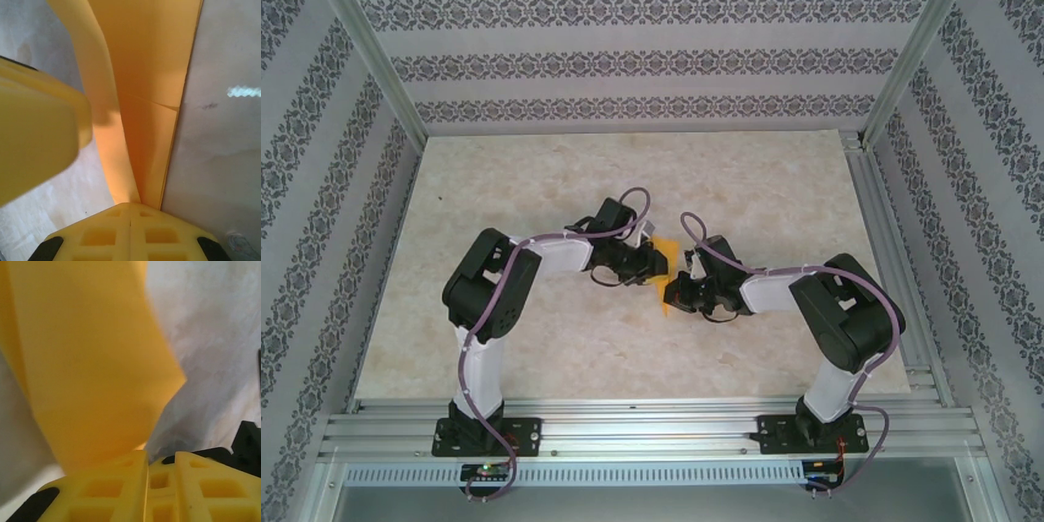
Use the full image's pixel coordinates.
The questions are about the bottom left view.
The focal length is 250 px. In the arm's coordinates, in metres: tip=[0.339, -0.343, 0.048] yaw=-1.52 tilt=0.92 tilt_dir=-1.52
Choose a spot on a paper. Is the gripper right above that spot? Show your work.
Paper: at (88, 344)
Where the gripper would land: (108, 431)
Gap right in the image ≈ -0.005 m
Gap up in the image ≈ 0.042 m
Image right, in the arm's axes = (cos(yaw), sin(yaw)) = (cos(-1.52), sin(-1.52)) = (0.051, -0.999)
Image up, in the arm's axes = (-sin(yaw), cos(yaw)) = (0.999, 0.051)
Move = gap right × image right + gap up × image up = -0.005 × (0.051, -0.999) + 0.042 × (0.999, 0.051) = (0.042, 0.007) m
Target = tip + move = (0.339, -0.343) + (0.042, 0.007) = (0.381, -0.336) m
Length of the move = √(0.042² + 0.007²) = 0.043 m
Lined up (within 0.02 m)? 0.043 ≥ 0.02, so no
